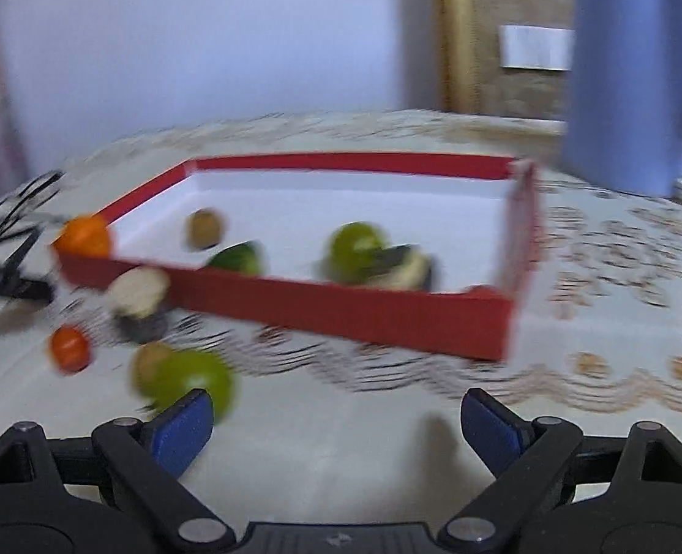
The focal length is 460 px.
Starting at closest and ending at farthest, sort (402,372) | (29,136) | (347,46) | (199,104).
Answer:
(402,372) → (347,46) → (199,104) → (29,136)

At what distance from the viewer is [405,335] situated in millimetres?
203

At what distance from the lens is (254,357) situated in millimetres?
216

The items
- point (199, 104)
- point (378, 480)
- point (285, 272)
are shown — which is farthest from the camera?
point (199, 104)

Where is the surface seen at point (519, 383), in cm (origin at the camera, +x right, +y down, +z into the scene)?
(7.6, 4.5, 18.1)

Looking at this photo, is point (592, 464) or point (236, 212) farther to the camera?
point (236, 212)

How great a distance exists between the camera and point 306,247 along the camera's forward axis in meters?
0.304

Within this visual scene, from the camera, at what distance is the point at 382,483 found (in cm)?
14.8

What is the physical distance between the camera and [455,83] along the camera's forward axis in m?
0.822

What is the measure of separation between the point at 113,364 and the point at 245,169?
0.784 feet

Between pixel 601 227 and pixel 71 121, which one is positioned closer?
pixel 601 227

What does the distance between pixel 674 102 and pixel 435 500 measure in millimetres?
369

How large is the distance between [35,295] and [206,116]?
0.880m

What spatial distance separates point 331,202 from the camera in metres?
0.360

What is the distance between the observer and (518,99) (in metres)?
0.827

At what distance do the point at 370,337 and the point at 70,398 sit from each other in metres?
0.155

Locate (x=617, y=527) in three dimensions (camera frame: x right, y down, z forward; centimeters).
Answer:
(4.0, 3.6, 5.0)

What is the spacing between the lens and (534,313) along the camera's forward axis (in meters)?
0.221

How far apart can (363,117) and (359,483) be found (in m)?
0.599

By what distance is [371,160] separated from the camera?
0.362 m

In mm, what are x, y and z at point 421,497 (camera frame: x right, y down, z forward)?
(27, 75, 141)

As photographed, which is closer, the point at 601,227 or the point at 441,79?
the point at 601,227

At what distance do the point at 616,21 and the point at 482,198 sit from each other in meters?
0.203
